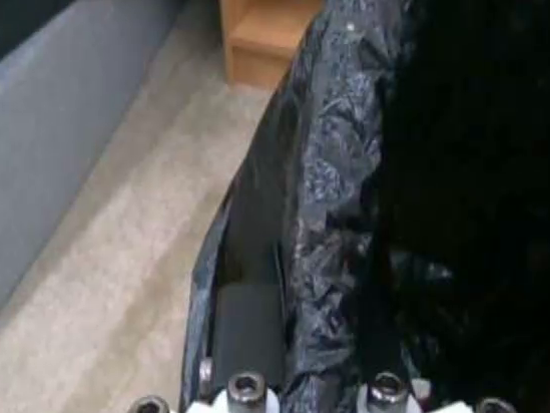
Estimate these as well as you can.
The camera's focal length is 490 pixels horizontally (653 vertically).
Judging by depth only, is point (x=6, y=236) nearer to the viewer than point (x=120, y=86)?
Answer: Yes.
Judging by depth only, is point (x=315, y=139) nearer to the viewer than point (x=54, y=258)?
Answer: Yes.
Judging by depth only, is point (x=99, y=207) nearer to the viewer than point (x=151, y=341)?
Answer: No.
